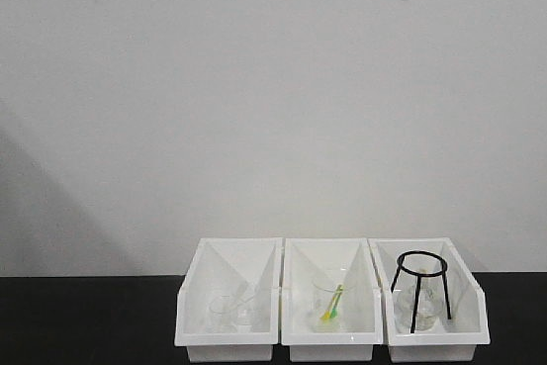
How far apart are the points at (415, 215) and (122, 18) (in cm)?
63.3
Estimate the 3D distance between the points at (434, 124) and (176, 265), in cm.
58.5
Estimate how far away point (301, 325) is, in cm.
86.0
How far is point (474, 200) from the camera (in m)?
0.96
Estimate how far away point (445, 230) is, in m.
0.98
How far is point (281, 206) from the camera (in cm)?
95.8
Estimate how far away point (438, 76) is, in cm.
86.3
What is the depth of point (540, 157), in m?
0.93
